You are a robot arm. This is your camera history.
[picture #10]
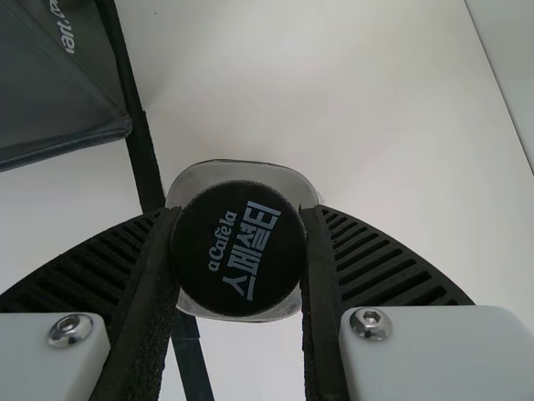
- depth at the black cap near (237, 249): 96 mm
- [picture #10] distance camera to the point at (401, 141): 297 mm
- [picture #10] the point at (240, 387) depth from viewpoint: 257 mm
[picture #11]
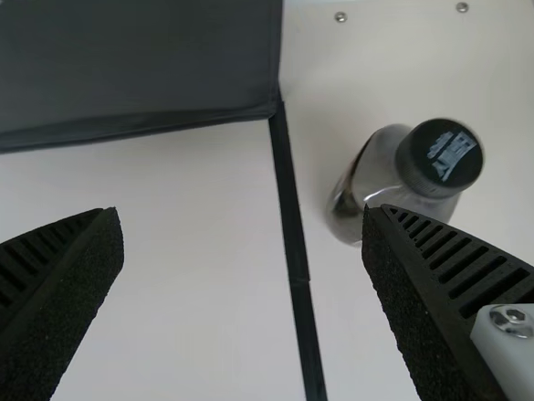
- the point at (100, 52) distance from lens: 223 mm
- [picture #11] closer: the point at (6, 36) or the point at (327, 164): The point at (6, 36)
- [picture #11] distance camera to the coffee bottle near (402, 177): 190 mm
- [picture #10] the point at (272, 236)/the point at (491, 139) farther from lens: The point at (491, 139)
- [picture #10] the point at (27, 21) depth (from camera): 146 mm
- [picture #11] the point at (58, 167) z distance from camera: 339 mm
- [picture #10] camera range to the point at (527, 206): 299 mm
